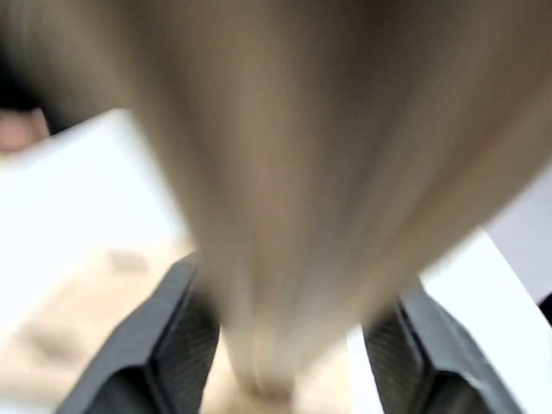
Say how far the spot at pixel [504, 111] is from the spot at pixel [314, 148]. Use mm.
Roughly 34 millimetres
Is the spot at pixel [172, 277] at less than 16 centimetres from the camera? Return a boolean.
True
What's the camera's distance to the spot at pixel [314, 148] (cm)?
Roughly 4.4 centimetres
